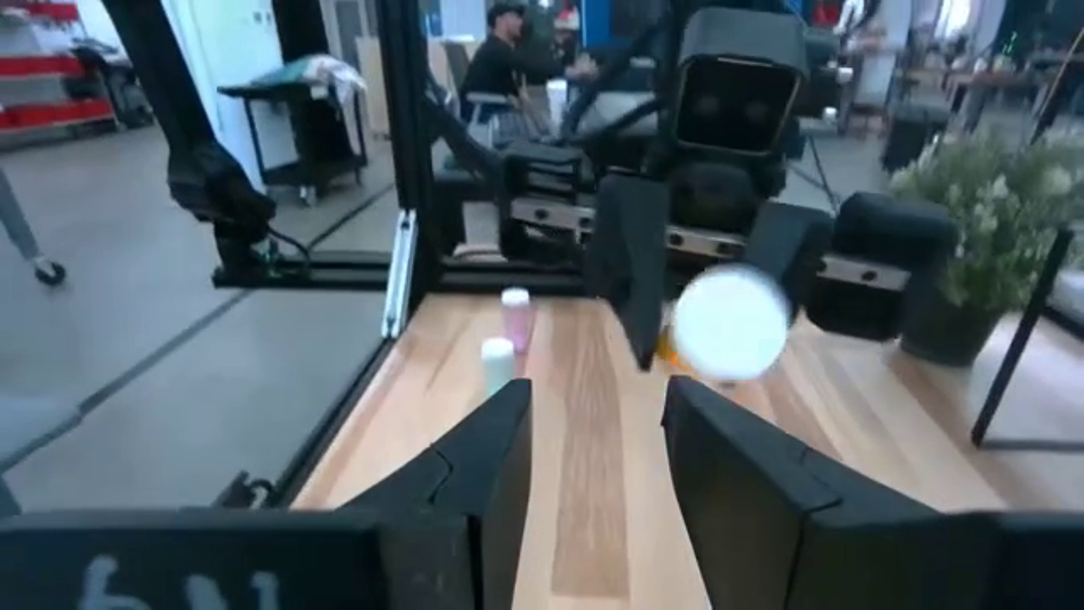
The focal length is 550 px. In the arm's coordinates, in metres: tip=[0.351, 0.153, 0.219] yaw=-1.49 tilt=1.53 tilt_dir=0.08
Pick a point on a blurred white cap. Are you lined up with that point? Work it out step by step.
Blurred white cap: pixel (730, 322)
Where the gripper would land if it went straight down: below the picture
Gap right in the picture ≈ 0.032 m
Gap up in the picture ≈ 0.024 m
Picture right, in the arm's axes = (cos(yaw), sin(yaw)) = (cos(-1.49), sin(-1.49)) = (0.081, -0.997)
Picture up, in the arm's axes = (-sin(yaw), cos(yaw)) = (0.997, 0.081)
Move = gap right × picture right + gap up × picture up = 0.032 × (0.081, -0.997) + 0.024 × (0.997, 0.081) = (0.027, -0.030) m
Goal = tip + move = (0.351, 0.153) + (0.027, -0.030) = (0.378, 0.123) m
Distance to move = √(0.027² + (-0.030)²) = 0.040 m
Lined up (within 0.02 m)? 0.040 ≥ 0.02, so no
